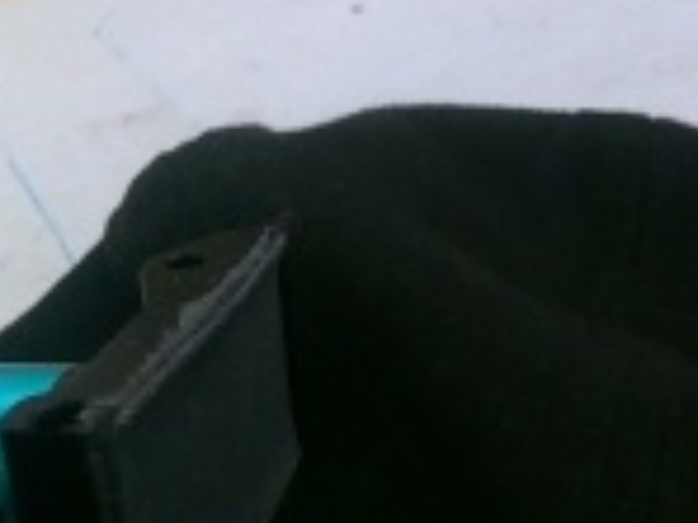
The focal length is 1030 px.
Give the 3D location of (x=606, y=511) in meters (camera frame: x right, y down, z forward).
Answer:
(0.025, 0.025, 0.098)

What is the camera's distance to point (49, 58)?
40.5 centimetres

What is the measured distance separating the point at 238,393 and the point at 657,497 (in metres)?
0.04

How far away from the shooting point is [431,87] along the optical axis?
0.37 metres

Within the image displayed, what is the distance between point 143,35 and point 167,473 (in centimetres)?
36.0

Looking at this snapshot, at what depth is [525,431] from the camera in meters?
0.10

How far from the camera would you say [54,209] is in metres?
0.33

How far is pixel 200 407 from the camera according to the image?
8.5 cm

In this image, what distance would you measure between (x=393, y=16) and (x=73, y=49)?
122 millimetres

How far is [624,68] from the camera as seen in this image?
0.37m

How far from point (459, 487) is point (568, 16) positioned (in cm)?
33.3

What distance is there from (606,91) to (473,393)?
0.27 m

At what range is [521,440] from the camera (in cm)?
10.3

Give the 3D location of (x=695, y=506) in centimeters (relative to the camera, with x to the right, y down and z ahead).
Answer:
(3.4, 2.4, 9.6)

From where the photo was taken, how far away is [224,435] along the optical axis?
0.09m

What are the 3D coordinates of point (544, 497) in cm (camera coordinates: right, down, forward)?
(2.0, 2.4, 10.1)

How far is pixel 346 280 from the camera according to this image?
0.12 meters

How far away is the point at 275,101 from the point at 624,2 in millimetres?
156
